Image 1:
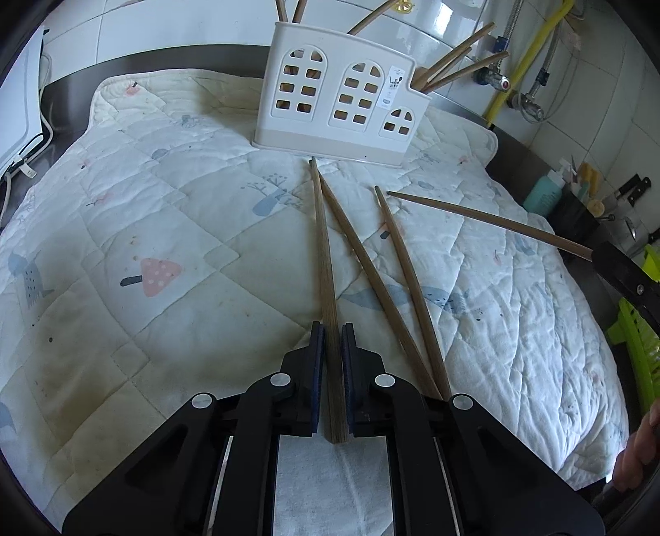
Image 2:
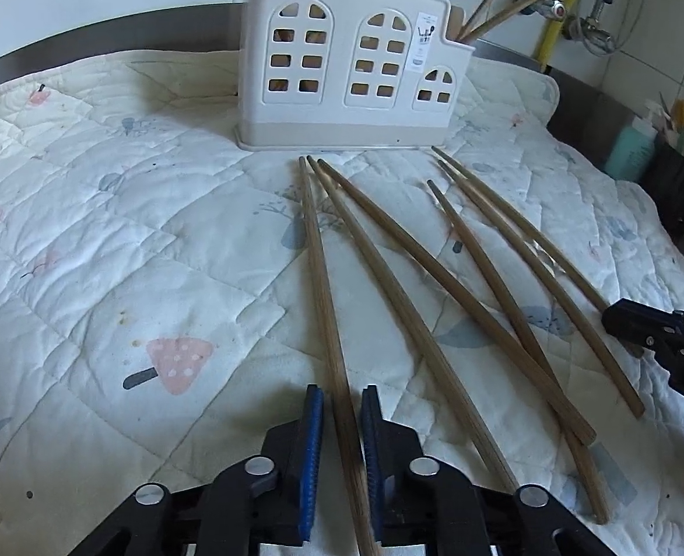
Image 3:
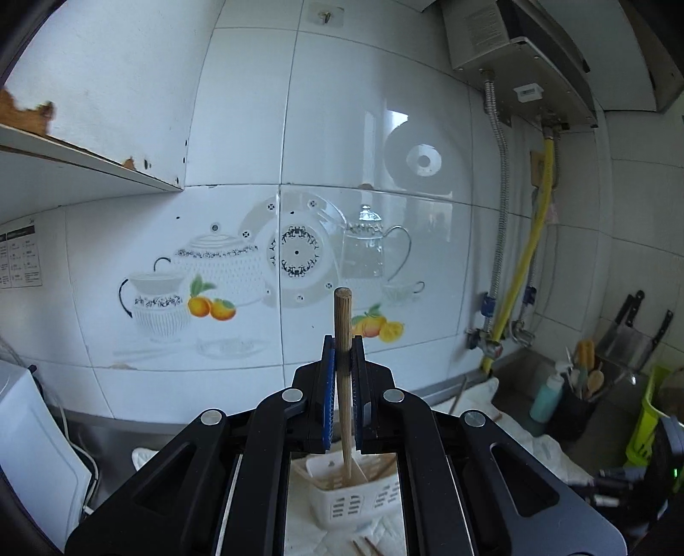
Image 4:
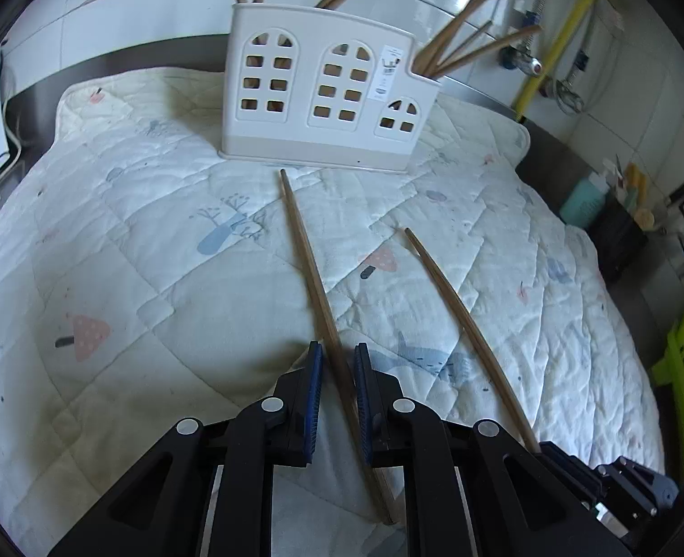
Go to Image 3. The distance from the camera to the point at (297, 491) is 327 mm.
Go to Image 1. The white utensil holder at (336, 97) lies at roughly 218 mm from the camera.
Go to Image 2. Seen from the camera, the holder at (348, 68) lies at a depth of 234 mm.
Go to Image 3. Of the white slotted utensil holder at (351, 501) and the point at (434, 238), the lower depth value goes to the white slotted utensil holder at (351, 501).
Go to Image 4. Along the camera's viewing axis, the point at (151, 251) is 136 mm out.
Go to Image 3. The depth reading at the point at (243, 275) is 318 mm.
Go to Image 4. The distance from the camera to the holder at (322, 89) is 187 mm.
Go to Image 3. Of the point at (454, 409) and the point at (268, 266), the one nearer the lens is the point at (268, 266).
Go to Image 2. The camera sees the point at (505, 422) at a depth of 128 mm.
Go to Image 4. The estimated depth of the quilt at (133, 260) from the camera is 128 mm.
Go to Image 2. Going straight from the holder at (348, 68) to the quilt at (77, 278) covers 224 mm.
